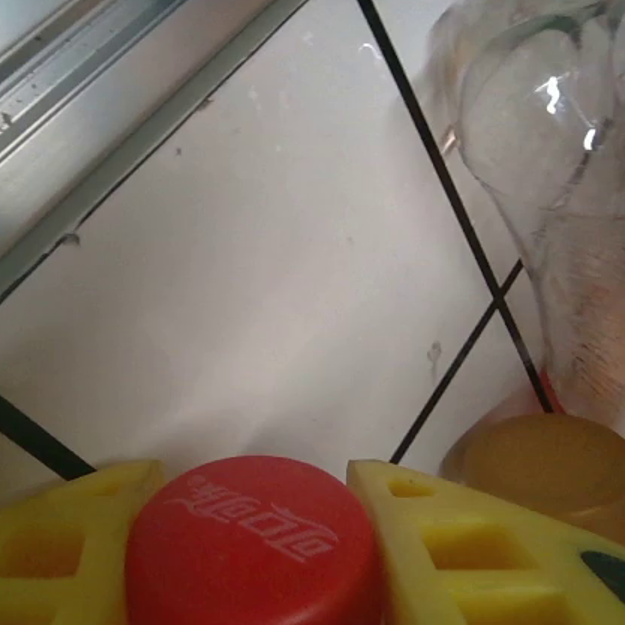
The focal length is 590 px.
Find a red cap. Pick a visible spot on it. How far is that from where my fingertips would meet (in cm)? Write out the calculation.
Where the fingertips would meet: pixel (254, 490), depth ~ 9.3 cm
Red cap: pixel (257, 538), depth ~ 6.7 cm
Ahead = object depth - fingertip depth = 6.7 - 9.3 = -2.6 cm
Right of the fingertips ~ 0.0 cm
Down from the fingertips ~ -0.4 cm
Total distance = sqrt(ahead**2 + right**2 + down**2) = sqrt((-2.6)**2 + 0.0**2 + (-0.4)**2) = 2.6 cm
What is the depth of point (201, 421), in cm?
10.9
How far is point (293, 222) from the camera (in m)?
0.115
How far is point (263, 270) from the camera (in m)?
0.112
